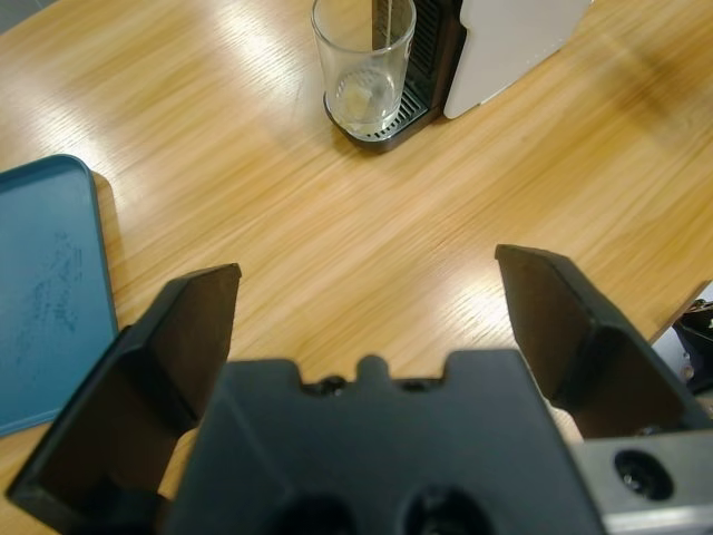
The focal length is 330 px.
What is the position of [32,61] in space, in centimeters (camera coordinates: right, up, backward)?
(-36.6, 25.1, -34.4)

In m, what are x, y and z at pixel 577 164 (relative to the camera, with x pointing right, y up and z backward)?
(0.210, 0.122, -0.324)

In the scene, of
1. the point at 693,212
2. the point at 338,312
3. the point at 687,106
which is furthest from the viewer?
the point at 687,106

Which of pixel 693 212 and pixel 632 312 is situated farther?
pixel 693 212

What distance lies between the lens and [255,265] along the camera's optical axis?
11.68 inches

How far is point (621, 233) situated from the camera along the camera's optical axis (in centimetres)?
30.7

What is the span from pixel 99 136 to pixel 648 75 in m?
0.581

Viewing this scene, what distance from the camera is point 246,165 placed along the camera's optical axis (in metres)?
0.318

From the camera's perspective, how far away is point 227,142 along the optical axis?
32.4cm

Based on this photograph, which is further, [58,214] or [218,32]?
[218,32]

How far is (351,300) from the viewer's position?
0.291 m

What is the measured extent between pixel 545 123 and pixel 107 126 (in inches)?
17.34

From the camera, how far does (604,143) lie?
1.082 ft

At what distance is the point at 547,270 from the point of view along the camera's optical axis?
9.0cm

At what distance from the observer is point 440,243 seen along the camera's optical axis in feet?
0.997

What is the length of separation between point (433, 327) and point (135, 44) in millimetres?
433

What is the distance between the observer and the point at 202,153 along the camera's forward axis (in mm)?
320

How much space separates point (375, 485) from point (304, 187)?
30.4cm

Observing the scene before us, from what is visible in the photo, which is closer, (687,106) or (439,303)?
(439,303)

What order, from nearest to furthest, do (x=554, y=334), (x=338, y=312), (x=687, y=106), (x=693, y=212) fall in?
(x=554, y=334) → (x=338, y=312) → (x=693, y=212) → (x=687, y=106)

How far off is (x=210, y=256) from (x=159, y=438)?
0.802 ft

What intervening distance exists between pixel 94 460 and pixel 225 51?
41.5 centimetres

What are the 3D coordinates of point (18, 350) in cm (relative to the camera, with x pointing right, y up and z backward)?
(-29.6, -5.3, -27.5)
